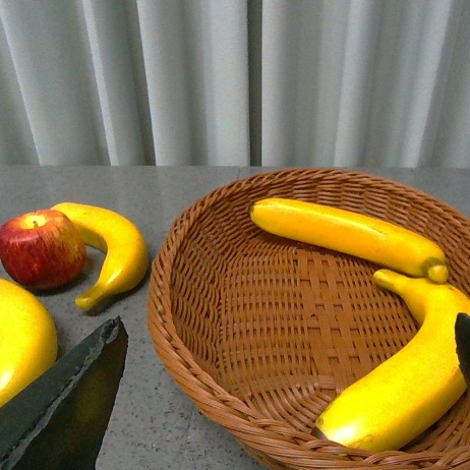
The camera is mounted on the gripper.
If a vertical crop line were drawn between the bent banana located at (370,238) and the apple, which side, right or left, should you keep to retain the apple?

left

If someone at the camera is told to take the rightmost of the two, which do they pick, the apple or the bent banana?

the bent banana

